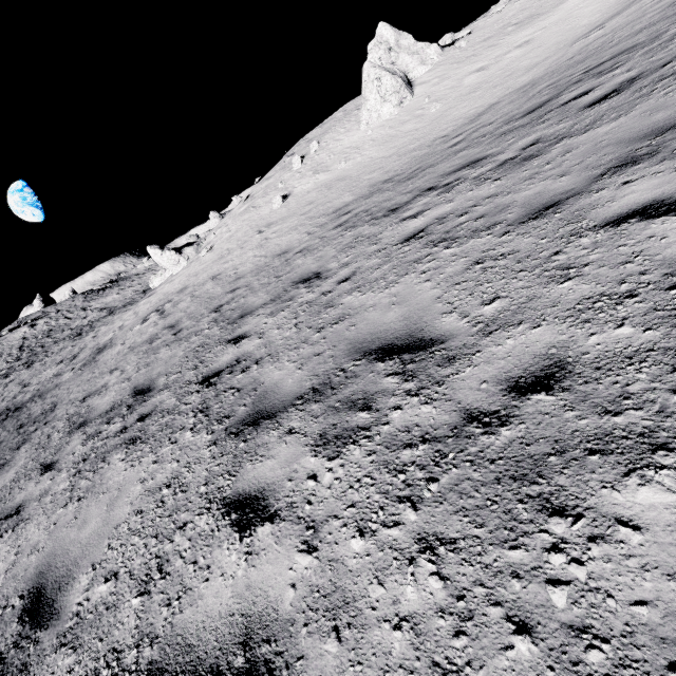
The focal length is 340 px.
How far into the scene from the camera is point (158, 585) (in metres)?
2.54

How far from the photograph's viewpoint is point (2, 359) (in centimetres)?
3156

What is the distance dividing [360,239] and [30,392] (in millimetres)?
18031

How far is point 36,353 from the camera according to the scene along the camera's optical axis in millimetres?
28750

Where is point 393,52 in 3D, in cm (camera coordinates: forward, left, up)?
(1808, -297, 1528)

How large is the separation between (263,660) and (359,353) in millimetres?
2540

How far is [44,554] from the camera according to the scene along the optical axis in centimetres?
382

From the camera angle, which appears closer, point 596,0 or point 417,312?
point 417,312

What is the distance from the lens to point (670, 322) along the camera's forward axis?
6.50 ft

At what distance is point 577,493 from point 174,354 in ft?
25.8

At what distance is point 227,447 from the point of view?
356 centimetres

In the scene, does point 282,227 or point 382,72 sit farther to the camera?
point 382,72

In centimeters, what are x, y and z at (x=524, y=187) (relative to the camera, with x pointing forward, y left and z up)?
(474, -262, 211)

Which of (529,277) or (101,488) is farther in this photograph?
(101,488)

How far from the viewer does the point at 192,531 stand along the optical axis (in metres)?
2.81

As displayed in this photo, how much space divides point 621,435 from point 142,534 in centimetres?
379

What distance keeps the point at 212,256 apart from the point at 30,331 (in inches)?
1308

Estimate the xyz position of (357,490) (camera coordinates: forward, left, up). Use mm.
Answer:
(2262, -131, -1021)

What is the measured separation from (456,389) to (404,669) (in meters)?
1.60

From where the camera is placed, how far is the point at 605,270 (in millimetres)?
2594

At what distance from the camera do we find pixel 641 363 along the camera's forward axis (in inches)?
74.2

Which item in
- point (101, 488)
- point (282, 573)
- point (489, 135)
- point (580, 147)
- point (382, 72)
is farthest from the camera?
point (382, 72)

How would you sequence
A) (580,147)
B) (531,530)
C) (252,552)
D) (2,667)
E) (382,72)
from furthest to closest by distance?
(382,72), (580,147), (2,667), (252,552), (531,530)
